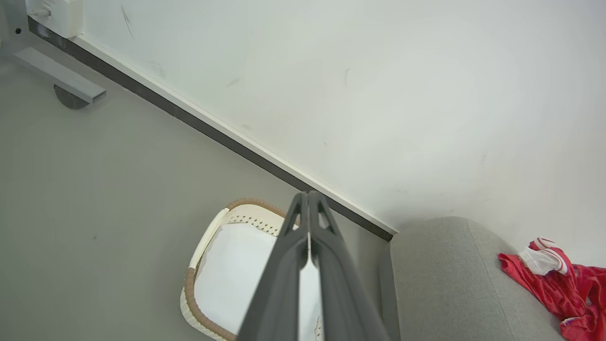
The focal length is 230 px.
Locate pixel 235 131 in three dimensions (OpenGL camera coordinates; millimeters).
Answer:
(-197, 143, -667)

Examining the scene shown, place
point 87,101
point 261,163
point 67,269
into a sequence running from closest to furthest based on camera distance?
point 67,269 → point 87,101 → point 261,163

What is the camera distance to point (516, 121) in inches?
21.09

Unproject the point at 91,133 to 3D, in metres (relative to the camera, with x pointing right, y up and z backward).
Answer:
(-0.476, 0.105, -0.497)

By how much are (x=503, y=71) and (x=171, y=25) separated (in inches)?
28.82

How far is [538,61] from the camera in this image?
447 mm

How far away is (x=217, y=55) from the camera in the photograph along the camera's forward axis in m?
0.534

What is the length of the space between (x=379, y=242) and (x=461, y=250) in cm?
36.4

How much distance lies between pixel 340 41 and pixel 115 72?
0.580m

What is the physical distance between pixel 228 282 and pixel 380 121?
50.5 centimetres

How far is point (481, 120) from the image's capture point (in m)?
0.549

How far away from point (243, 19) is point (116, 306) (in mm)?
591

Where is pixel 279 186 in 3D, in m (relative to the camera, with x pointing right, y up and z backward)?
(-0.078, -0.020, -0.746)

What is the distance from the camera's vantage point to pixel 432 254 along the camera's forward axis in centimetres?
58.1

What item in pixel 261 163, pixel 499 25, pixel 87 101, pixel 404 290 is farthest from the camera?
pixel 261 163

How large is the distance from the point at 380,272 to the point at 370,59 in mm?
601

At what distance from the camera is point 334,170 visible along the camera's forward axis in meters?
0.720

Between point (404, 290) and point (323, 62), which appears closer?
point (323, 62)

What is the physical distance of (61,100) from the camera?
0.482 metres

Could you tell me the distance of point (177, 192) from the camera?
0.541 meters

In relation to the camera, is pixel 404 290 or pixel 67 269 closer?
pixel 67 269

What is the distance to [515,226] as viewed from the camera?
77.3cm
